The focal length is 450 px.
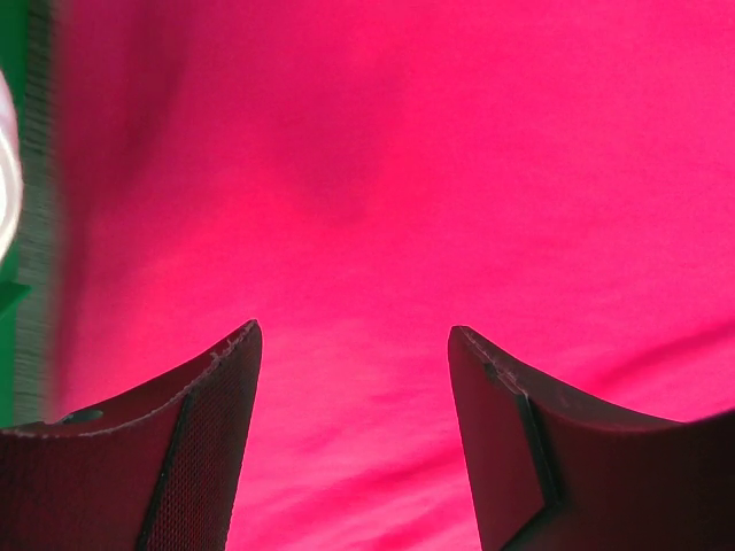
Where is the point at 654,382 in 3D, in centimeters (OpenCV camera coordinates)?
(17.7, 6.5, 27.7)

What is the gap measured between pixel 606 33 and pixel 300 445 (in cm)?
25.5

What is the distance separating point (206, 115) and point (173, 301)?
0.085m

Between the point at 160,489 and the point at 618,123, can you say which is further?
the point at 618,123

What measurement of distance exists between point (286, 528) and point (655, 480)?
29.3 centimetres

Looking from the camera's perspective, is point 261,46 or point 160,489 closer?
point 160,489

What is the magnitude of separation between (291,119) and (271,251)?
5.8 centimetres

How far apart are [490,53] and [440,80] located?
2.3cm

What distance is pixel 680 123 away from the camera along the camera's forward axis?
20.9cm

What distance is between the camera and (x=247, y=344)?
0.130m

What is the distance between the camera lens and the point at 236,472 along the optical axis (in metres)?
0.119

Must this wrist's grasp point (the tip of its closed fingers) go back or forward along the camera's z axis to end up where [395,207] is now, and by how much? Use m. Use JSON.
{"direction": "forward", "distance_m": 0.054}

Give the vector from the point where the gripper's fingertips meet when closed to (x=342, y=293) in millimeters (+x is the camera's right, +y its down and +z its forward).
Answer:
(-9, -11, 70)

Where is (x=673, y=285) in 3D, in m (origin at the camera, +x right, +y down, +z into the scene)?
(0.171, 0.004, 0.250)

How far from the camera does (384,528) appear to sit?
31.3cm

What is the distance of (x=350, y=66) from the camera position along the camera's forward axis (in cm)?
17.4

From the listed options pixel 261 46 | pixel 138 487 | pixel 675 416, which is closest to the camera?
pixel 138 487

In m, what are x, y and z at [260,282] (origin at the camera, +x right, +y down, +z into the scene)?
(-0.050, 0.002, 0.210)

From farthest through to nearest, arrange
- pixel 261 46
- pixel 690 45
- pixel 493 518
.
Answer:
1. pixel 690 45
2. pixel 261 46
3. pixel 493 518

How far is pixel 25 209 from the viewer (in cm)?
17.8

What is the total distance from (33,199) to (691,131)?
0.291m

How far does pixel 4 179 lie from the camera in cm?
10.5

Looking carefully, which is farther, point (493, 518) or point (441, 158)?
point (441, 158)

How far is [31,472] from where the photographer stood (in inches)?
1.86

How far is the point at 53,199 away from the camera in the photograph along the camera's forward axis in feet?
0.585

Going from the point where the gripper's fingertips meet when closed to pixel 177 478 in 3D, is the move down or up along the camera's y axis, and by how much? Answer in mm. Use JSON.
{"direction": "down", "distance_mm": 18}

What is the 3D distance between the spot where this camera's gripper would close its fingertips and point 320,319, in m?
0.078
